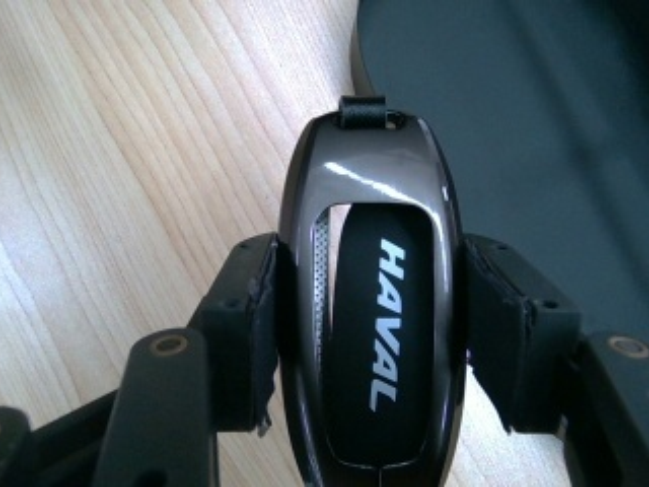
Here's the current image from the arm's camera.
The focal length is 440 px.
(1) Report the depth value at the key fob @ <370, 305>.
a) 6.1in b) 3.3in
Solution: b) 3.3in
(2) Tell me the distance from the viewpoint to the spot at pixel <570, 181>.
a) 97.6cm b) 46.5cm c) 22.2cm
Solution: c) 22.2cm
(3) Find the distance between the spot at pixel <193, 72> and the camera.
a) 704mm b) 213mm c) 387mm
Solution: b) 213mm
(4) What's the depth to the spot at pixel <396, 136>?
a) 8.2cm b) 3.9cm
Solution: a) 8.2cm
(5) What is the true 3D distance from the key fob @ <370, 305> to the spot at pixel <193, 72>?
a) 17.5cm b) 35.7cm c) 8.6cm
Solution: a) 17.5cm
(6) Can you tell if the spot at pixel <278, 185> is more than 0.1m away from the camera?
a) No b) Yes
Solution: b) Yes
